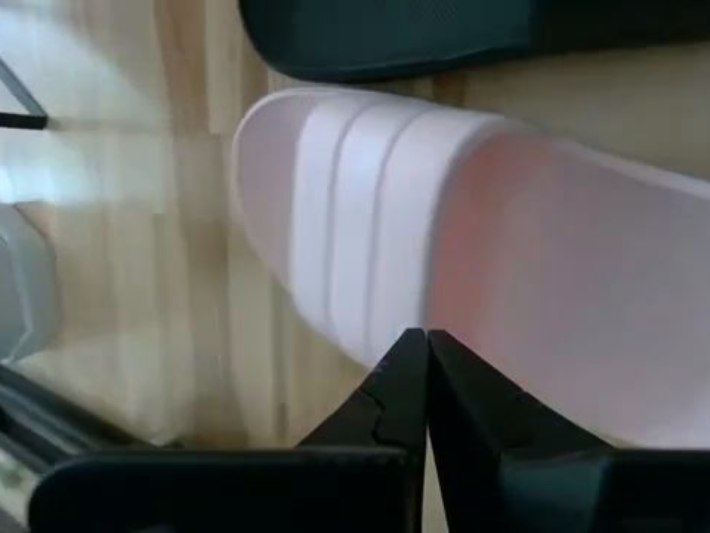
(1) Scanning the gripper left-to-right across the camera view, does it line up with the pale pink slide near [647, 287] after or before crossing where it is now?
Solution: after
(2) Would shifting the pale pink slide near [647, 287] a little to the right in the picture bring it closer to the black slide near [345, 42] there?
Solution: no
